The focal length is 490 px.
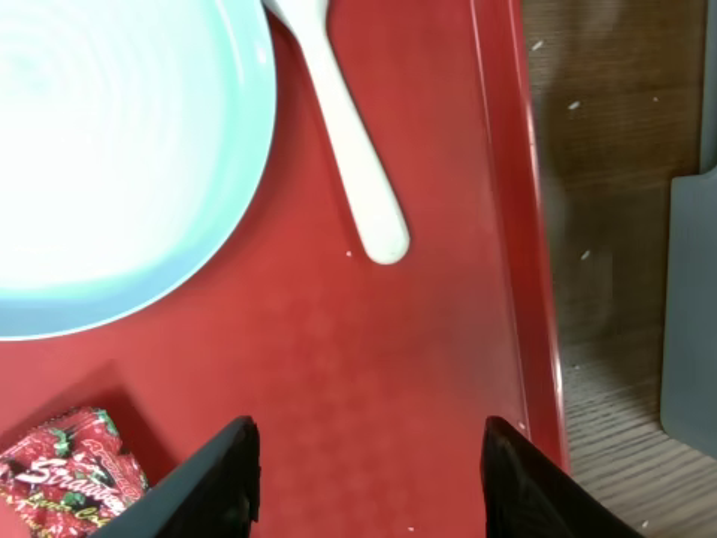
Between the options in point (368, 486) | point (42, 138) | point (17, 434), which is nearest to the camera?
point (42, 138)

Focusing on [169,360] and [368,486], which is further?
[368,486]

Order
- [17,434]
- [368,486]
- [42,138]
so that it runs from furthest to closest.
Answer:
[368,486]
[17,434]
[42,138]

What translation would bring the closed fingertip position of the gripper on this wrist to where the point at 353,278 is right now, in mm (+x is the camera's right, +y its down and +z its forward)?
(-4, -29, 134)

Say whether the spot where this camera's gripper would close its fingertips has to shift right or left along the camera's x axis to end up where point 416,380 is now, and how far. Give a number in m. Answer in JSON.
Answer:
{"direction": "right", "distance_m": 0.027}

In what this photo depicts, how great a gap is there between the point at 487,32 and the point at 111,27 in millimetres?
157

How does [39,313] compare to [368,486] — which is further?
[368,486]

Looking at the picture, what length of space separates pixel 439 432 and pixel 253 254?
0.447 ft

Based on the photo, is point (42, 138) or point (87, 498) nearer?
point (42, 138)

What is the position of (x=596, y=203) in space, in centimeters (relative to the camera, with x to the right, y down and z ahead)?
(12.9, -3.5, 25.8)

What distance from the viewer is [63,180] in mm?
190

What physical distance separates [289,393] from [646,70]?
0.814 ft

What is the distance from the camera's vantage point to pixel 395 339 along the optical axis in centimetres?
24.0

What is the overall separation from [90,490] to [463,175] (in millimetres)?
217

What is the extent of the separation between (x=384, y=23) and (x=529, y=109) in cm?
7.6

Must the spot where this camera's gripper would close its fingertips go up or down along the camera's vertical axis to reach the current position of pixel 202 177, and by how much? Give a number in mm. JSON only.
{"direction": "up", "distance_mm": 72}

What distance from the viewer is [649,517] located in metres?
0.31

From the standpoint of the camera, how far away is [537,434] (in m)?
0.27

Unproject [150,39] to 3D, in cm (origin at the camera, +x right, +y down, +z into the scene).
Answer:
(-8.0, -8.8, 18.8)

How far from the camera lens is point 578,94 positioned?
0.24m

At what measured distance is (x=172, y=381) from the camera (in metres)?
0.22

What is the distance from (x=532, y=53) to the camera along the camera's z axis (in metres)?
0.23

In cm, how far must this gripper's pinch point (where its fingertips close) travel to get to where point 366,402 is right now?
15.2

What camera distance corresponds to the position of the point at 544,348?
0.25 meters

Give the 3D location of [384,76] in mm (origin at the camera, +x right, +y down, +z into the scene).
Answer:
(12, -85, 214)

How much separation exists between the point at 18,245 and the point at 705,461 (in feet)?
1.35

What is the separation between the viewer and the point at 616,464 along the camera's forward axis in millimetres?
297
